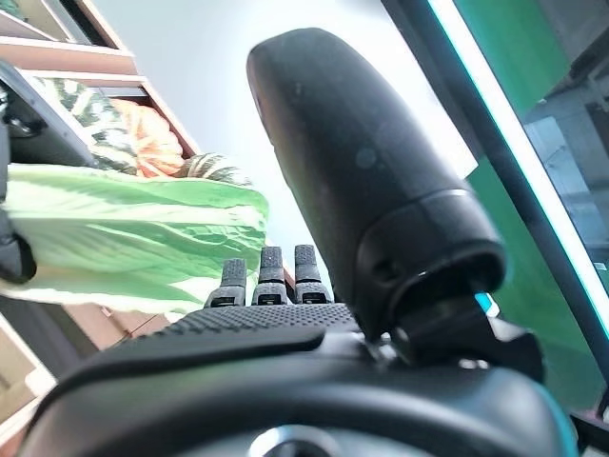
Let me know the depth of the spot at (x=151, y=166). Answer in centimetres. No need to be exact.
I'd estimate 62cm.
